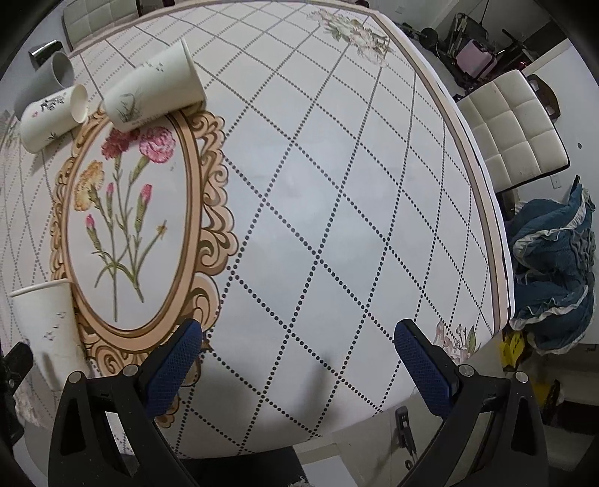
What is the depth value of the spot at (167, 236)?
16.7 cm
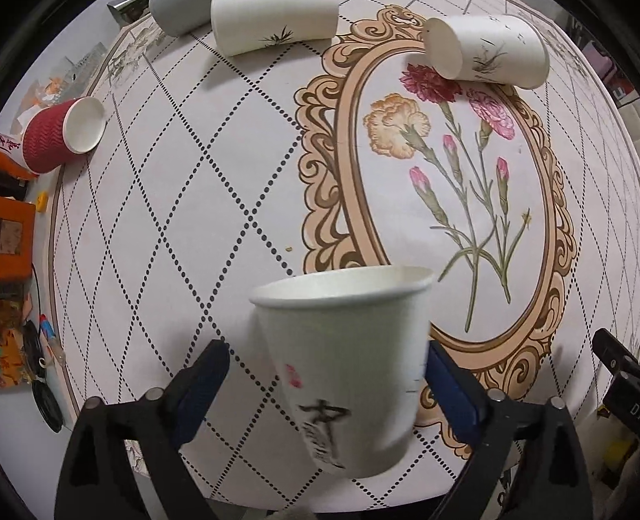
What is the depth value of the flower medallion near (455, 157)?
13.7 cm
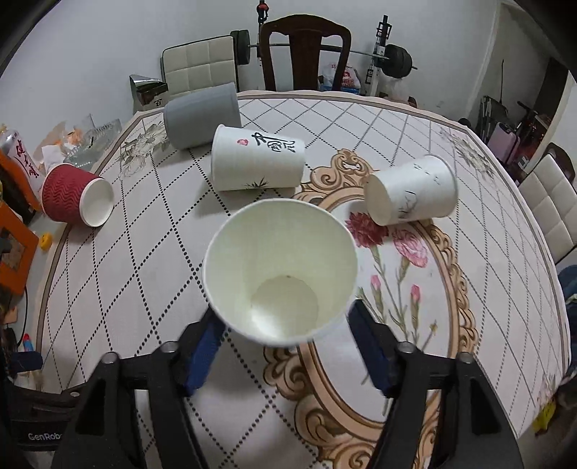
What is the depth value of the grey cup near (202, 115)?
24.0 cm
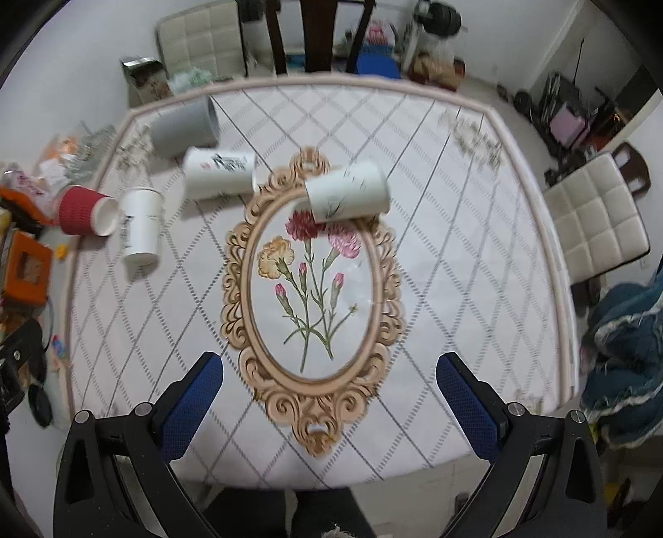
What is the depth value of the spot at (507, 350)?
29.6 cm
